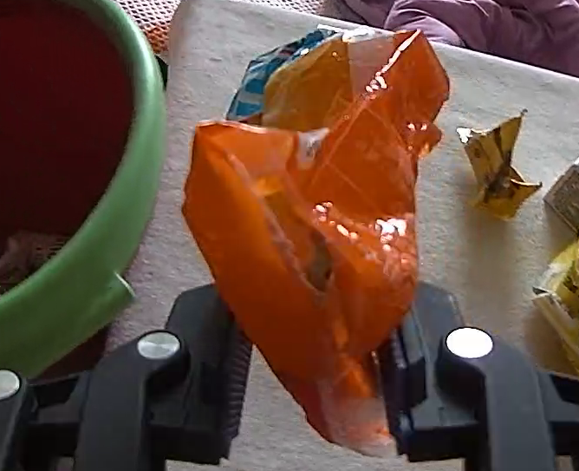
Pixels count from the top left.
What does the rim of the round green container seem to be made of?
Plastic, by the look of it

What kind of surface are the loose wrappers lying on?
They are lying on a pale, greyish-beige surface that looks like fabric.

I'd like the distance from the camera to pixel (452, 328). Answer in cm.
9.1

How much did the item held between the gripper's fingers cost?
The photo can't show what it cost, so there's no way to tell.

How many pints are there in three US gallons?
24 pints

